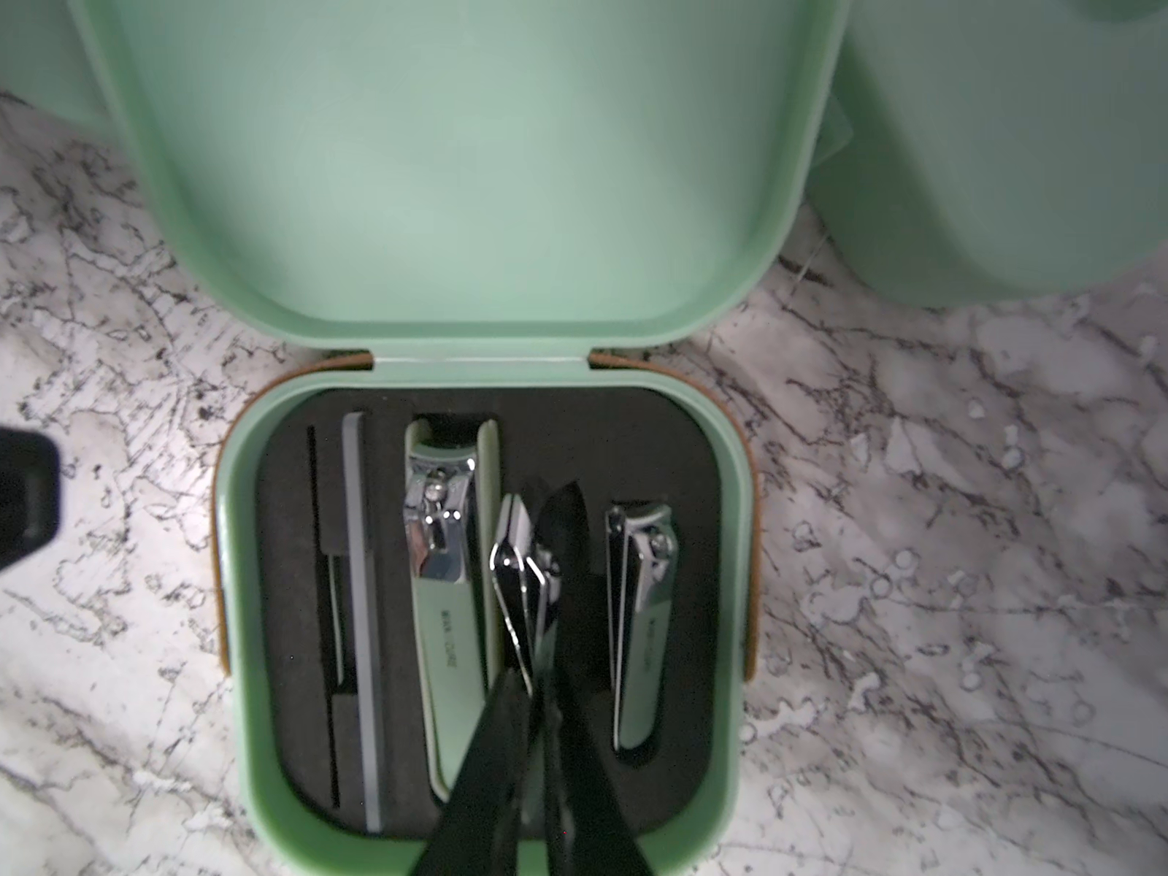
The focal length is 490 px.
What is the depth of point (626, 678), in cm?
10.2
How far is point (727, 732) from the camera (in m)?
0.106
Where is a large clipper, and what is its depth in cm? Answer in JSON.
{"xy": [447, 591], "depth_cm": 10.2}
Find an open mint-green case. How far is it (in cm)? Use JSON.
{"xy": [734, 605], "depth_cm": 10.2}
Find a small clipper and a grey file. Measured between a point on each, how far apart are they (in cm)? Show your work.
Small clipper: at (638, 605), depth ~ 9.9 cm
Grey file: at (363, 605), depth ~ 10.7 cm
Gap across the image ~ 5.8 cm
Depth gap = 10.7 - 9.9 = 0.8 cm
Straight-line distance = sqrt(gap across the image**2 + depth gap**2) = sqrt(5.8**2 + 0.8**2) = 5.9 cm
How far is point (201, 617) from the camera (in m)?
0.123
